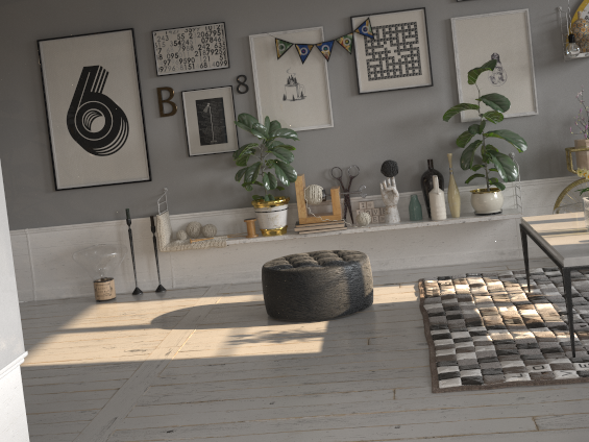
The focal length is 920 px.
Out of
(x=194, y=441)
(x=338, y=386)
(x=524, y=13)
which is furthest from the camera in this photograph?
(x=524, y=13)

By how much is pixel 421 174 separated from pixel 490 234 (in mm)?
699

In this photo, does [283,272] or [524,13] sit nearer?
[283,272]

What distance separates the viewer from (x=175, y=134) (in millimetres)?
7351

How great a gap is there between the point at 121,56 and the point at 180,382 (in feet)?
10.8

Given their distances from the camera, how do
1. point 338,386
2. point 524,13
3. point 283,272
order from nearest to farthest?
point 338,386
point 283,272
point 524,13

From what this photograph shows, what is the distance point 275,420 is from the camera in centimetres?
420

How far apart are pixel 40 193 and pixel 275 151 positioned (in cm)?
207

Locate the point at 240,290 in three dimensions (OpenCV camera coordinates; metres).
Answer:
(-0.42, 0.53, 7.12)

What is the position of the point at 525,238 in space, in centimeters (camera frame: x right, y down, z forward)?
(146, 10, 591)

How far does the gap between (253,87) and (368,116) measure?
932mm

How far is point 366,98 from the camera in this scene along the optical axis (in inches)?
282

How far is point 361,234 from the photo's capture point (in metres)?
7.31

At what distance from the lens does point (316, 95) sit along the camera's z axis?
717cm

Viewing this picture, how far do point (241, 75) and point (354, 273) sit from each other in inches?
83.7

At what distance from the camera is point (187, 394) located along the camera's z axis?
4695mm

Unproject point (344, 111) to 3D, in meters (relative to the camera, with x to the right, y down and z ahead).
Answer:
(0.39, -0.86, 7.19)

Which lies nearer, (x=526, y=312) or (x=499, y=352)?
(x=499, y=352)

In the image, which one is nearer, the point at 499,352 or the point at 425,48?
the point at 499,352

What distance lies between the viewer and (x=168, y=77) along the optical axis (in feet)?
23.9

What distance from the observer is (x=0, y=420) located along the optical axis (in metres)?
3.24

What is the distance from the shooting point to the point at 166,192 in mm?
7425

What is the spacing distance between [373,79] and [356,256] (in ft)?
5.55
